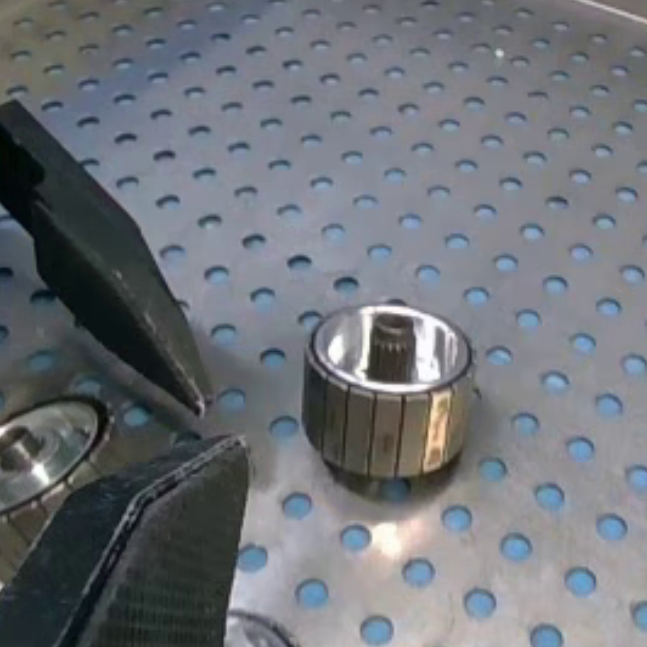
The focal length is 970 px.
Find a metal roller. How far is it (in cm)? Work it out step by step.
Location: (390, 366)
Opposite edges: (387, 305), (387, 477)
Span in pixels = 477 − 305 = 172 px
Real span ≈ 3.7 cm
Depth = focal length × real span / span in pixels = 970 × 3.7 / 172 = 20.9 cm
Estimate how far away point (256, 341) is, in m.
0.23
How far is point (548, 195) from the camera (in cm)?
26.6
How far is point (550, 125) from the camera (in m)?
0.29
